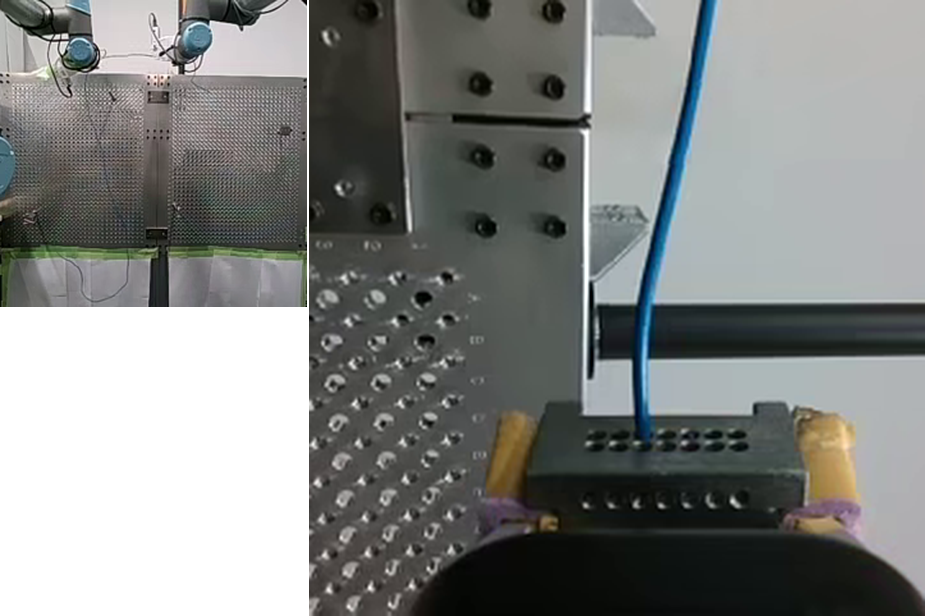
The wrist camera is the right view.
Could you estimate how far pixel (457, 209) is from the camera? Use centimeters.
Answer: 34.5 cm
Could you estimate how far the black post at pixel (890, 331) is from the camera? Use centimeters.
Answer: 41.3 cm
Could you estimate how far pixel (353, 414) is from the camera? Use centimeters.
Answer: 36.8 cm
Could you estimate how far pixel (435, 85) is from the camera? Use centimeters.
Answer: 33.1 cm
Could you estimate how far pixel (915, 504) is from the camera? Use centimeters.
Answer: 109.9 cm
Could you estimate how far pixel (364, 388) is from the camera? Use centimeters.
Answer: 36.5 cm
